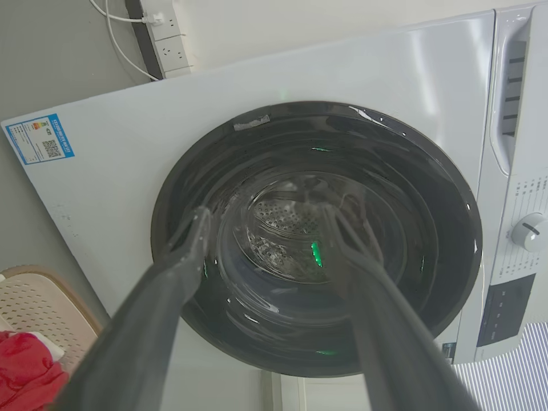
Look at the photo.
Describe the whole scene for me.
The view is tilted, with a white front-loading washing machine filling most of it and two dark gripper fingers reaching toward its round door. A beige basket with red fabric sits at the lower left, and a power strip with a white plug and cable is near the top. The machine's knob and dark display panel are on the right.
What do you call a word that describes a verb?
An adverb
Of the two, the surface at x=62, y=192 and the surface at x=13, y=360, which one is farther back?
The surface at x=62, y=192
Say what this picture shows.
A gripper is held in front of a white front-loading washing machine with a round, dark-rimmed door.
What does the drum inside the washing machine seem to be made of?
It seems to be made of shiny metal.
